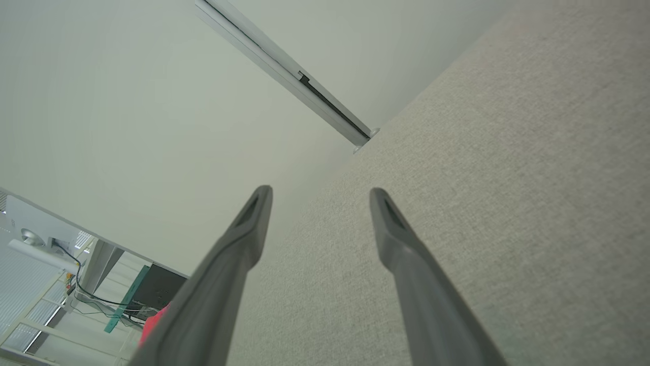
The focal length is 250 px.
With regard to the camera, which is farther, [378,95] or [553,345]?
[378,95]

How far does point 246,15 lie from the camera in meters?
0.552

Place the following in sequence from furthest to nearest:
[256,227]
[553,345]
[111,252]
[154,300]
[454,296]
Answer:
[154,300], [111,252], [553,345], [256,227], [454,296]

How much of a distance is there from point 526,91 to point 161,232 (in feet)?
3.774

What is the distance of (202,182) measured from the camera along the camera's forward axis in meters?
0.824

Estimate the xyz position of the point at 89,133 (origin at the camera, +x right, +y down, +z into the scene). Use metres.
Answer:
(-0.712, -0.142, 0.732)

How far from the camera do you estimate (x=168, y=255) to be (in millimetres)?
1056

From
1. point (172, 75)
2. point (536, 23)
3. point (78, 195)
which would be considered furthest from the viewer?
point (78, 195)

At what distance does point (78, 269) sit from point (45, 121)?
3.617 ft

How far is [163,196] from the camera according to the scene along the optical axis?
34.04 inches

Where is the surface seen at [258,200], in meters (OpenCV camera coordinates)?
(-0.025, 0.007, 0.095)

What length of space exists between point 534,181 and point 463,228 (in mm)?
56

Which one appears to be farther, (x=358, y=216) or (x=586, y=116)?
(x=358, y=216)

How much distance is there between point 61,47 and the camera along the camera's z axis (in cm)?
59.6

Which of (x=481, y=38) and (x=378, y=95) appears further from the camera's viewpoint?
(x=378, y=95)

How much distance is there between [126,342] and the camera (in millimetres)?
2447

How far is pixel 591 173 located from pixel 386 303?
16.1 centimetres

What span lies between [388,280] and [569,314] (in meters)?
0.117

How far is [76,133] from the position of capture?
28.89 inches

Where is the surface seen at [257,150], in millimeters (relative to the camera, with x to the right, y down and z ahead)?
(-199, -90, 751)

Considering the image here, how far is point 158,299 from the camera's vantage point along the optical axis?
1.904 m

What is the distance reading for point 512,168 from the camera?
18.1 centimetres

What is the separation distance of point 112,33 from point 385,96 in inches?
27.25
